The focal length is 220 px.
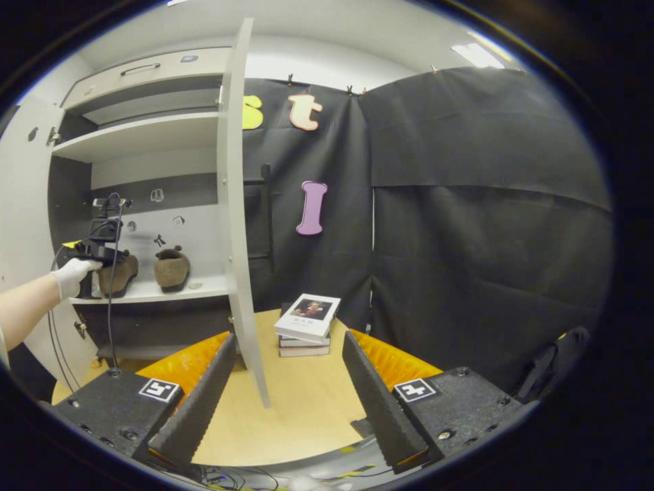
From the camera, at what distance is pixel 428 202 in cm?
86.7

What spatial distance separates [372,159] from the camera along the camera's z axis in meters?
1.11

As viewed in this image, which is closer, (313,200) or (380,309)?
(313,200)

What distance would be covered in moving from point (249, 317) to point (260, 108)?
1.08 meters

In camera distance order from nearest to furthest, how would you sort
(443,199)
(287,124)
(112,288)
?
(112,288)
(443,199)
(287,124)

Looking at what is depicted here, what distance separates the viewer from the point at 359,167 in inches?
43.47

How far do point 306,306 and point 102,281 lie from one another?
69.6 cm

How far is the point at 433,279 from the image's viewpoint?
89.9cm

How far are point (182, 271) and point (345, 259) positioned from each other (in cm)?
87.7

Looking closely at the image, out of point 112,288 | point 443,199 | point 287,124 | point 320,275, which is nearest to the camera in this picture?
point 112,288

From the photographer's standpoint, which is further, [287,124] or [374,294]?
[374,294]

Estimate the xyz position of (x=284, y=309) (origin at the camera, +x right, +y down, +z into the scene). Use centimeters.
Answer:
(-17.0, 30.1, 84.7)

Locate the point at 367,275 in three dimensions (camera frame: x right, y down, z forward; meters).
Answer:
(0.247, 0.198, 1.269)

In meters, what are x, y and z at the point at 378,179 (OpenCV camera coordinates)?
(0.289, -0.398, 1.101)

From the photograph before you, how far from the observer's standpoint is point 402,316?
1.09m

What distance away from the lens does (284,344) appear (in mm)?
660

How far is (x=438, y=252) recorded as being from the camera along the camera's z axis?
2.840 ft

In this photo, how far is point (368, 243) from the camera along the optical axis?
1.22 m

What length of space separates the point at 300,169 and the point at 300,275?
60.6 cm

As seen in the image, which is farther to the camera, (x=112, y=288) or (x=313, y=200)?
(x=313, y=200)

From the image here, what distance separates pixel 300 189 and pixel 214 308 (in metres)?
0.71

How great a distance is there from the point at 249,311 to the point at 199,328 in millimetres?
459

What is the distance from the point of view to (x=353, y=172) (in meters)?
1.10
